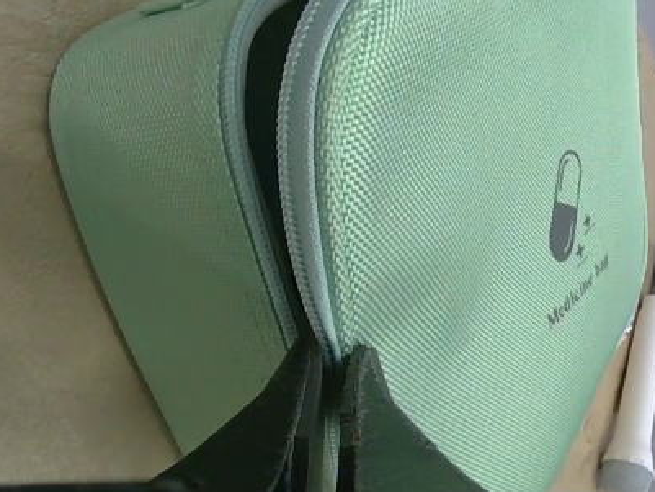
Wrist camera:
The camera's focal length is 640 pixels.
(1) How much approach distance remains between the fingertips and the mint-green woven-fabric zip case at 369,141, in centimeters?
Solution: Around 2.5 cm.
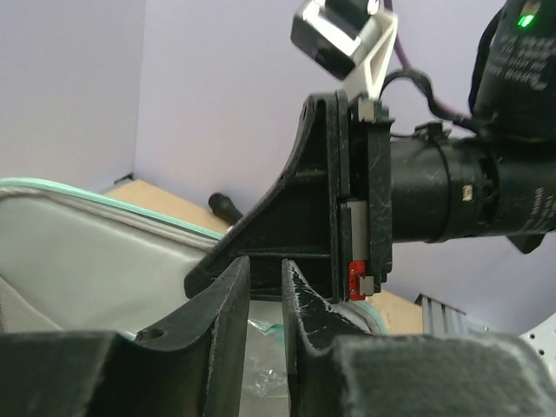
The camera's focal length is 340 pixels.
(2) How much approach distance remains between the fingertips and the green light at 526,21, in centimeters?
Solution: Around 7.1 cm.
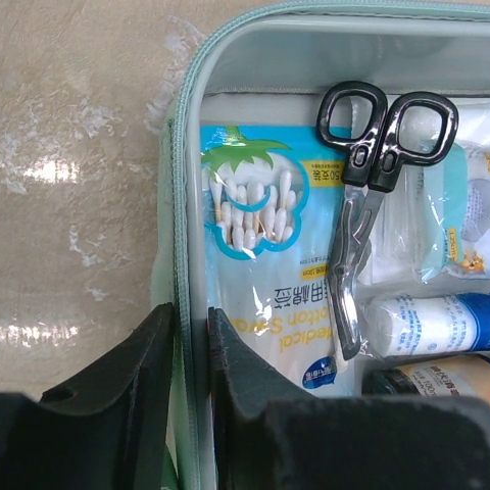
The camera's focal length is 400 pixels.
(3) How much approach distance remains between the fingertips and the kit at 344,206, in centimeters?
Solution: Around 6.1 cm.
